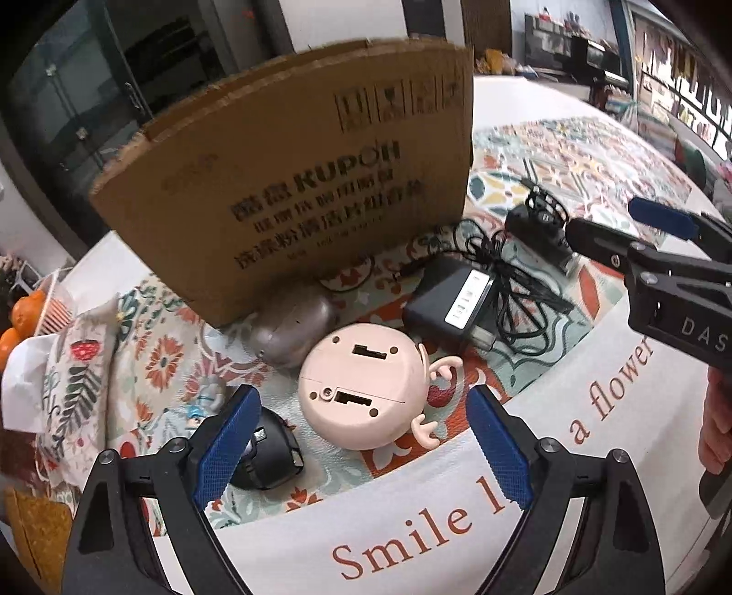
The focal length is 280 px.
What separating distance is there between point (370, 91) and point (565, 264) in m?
0.179

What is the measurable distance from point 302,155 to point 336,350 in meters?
0.103

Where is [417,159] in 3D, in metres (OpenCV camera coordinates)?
(0.034, -0.094, 0.154)

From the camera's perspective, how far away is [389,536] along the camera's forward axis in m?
0.117

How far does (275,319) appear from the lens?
0.169 m

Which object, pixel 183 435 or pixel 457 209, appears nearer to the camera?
pixel 183 435

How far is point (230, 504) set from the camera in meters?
0.136

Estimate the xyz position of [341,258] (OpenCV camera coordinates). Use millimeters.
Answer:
(-16, -38, 202)

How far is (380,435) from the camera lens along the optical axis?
0.122 meters

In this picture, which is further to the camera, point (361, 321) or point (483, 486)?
point (361, 321)

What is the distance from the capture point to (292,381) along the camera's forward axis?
0.175 m

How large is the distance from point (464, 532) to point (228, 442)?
13.0 centimetres

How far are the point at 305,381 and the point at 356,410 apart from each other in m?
0.032

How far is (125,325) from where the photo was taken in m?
0.238

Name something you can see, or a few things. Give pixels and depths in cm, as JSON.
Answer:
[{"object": "pink toy", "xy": [361, 389], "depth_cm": 13.0}]

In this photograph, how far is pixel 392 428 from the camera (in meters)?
0.122

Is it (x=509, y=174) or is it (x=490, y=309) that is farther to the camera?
(x=509, y=174)

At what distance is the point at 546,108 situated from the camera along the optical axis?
0.365m
